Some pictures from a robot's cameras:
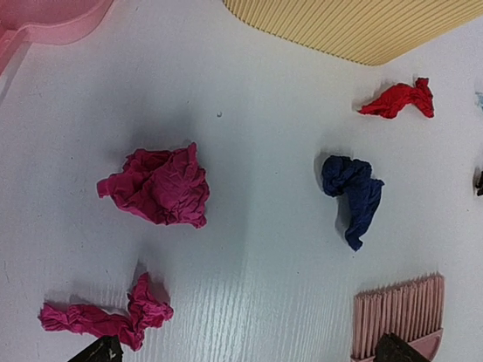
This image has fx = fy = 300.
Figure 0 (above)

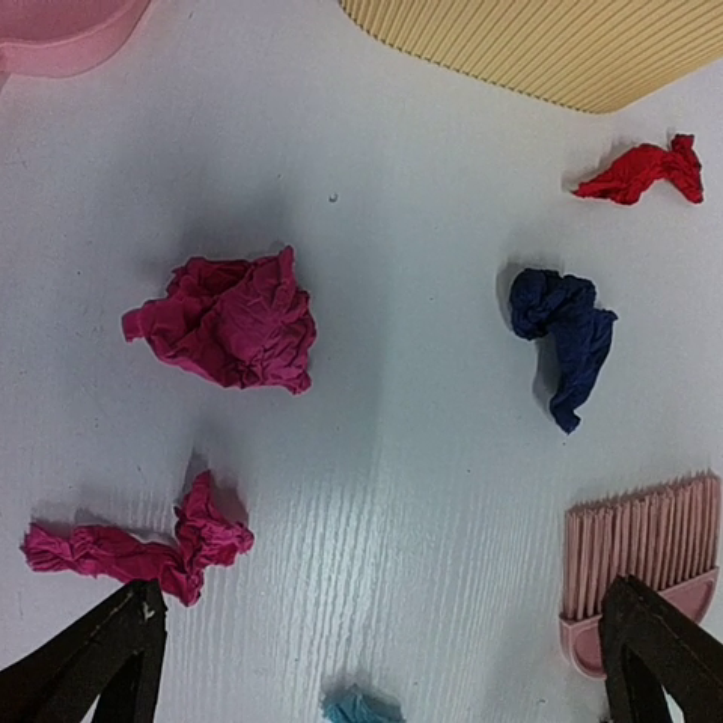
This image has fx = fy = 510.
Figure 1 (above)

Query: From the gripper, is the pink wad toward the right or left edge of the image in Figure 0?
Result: left
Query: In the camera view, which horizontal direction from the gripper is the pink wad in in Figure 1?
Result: left
